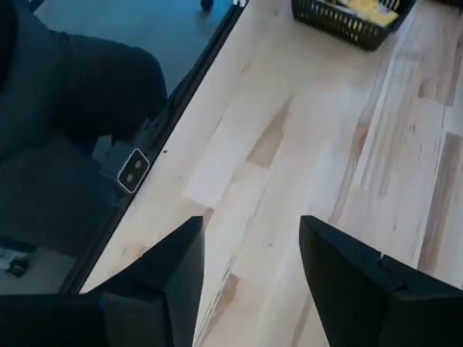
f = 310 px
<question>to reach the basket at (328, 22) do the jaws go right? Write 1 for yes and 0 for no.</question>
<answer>1</answer>
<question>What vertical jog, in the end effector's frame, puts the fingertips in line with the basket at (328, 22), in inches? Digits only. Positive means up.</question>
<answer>3.9</answer>
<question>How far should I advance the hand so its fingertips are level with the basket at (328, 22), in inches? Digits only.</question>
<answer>15.1</answer>
